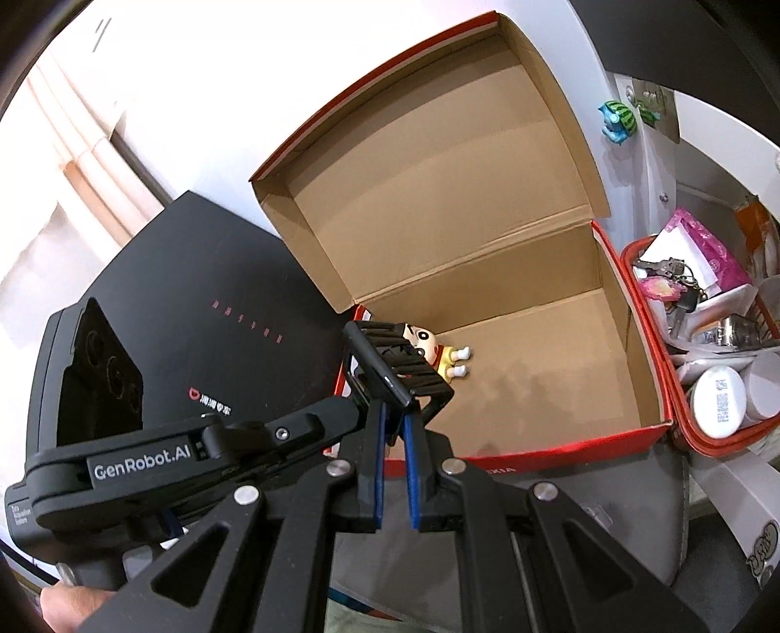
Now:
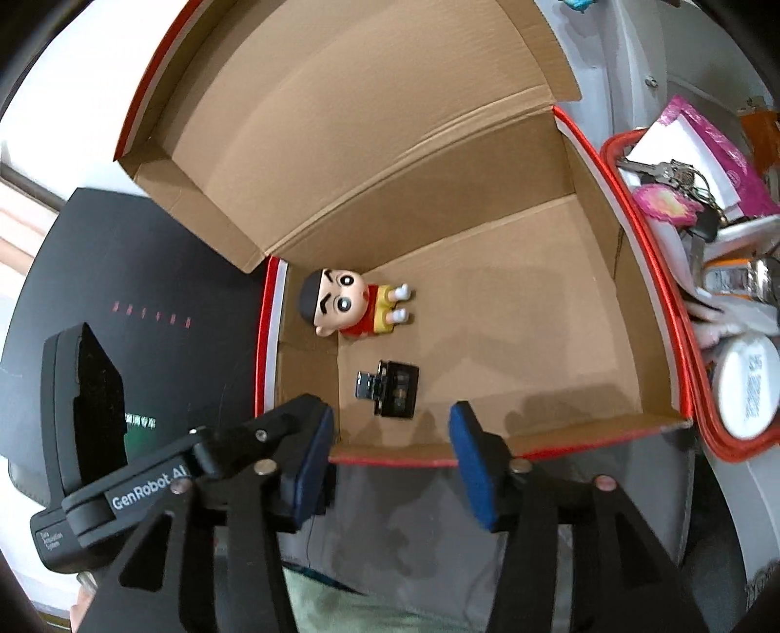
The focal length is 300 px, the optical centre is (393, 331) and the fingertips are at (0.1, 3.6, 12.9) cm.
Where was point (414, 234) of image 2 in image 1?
[479, 309]
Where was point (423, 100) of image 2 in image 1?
[507, 207]
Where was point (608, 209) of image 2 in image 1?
[622, 297]
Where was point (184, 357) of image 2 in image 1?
[270, 365]
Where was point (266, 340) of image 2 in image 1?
[347, 371]
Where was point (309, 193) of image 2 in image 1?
[409, 260]
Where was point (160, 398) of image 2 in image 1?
[245, 392]
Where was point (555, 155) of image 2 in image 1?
[590, 257]
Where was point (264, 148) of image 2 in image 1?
[381, 215]
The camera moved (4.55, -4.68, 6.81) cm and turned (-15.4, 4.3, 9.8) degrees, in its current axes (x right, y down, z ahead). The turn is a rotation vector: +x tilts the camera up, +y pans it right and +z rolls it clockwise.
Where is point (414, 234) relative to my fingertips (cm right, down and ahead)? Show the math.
Same point in image 1: (479, 309)
Lens distortion: small
Without the rotation = (479, 309) rotated by (15.4, -4.3, -9.8) degrees = (447, 212)
Shift in x = 447 - 414 = 33 px
Pixels from centre = 447 - 393 = 54 px
Depth = (focal length * move right - pixels from centre * move ahead) / shift = (300 * 4.55 - 54 * 6.81) / 33 = (1365 - 367.74) / 33 = 997.26 / 33 = 30.2 cm
Right of the camera ≈ 2.1 cm
Down from the camera ≈ -10.2 cm
From the fingertips = (right, down, depth) - fingertips = (2.1, -10.2, 30.2) - (0.1, 3.6, 12.9) = (2.0, -13.8, 17.3) cm
Between the fingers? no
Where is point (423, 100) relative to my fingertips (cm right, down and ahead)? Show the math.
Same point in image 1: (507, 207)
Lens distortion: too large to triangulate
Depth ≈ 16.0 cm
Right of the camera ≈ 2.1 cm
Down from the camera ≈ -16.0 cm
From the fingertips = (right, down, depth) - fingertips = (2.1, -16.0, 16.0) - (0.1, 3.6, 12.9) = (2.0, -19.6, 3.1) cm
Between the fingers? no
